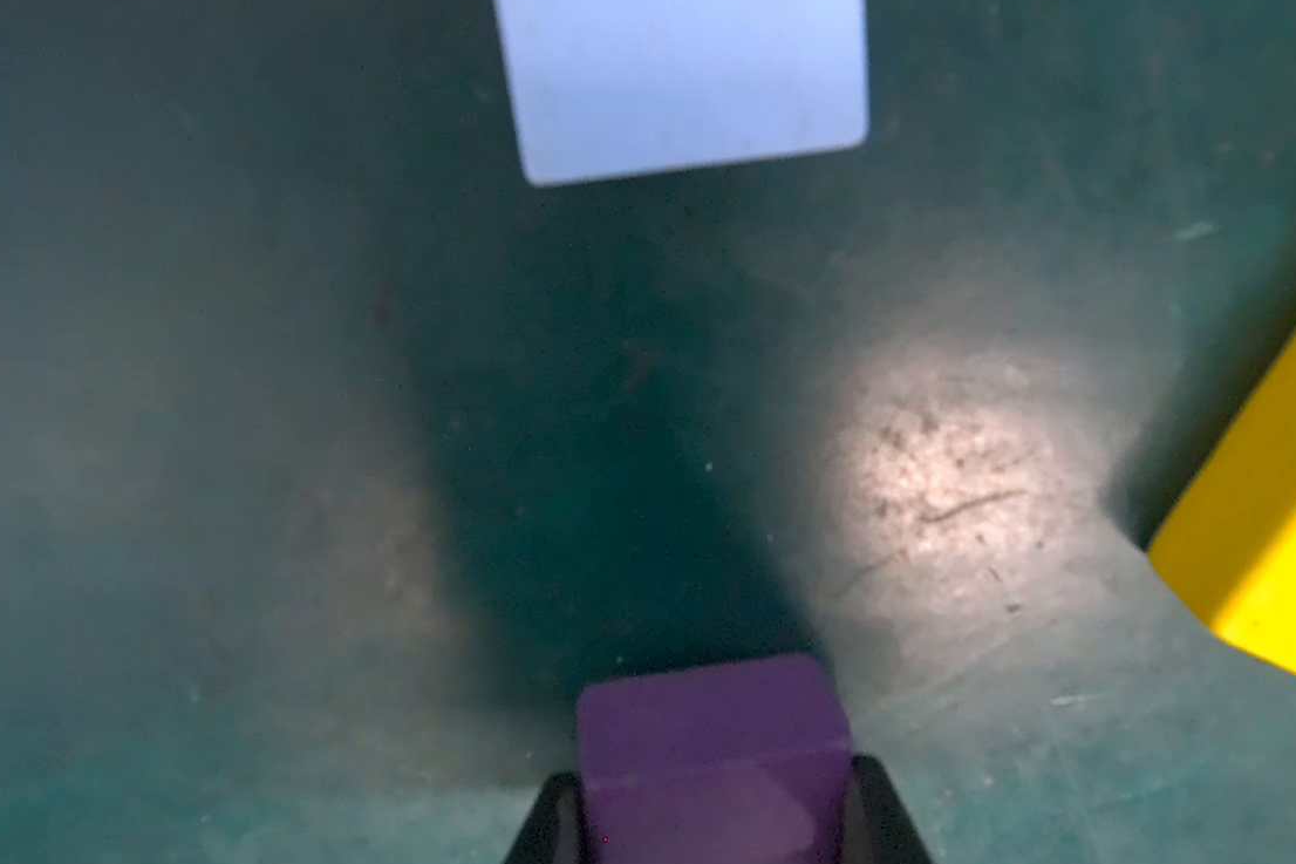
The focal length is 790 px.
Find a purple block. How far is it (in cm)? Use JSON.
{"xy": [717, 753], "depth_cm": 8.4}
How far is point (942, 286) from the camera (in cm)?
8.4
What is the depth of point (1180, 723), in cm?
10.4
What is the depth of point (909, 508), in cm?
9.2
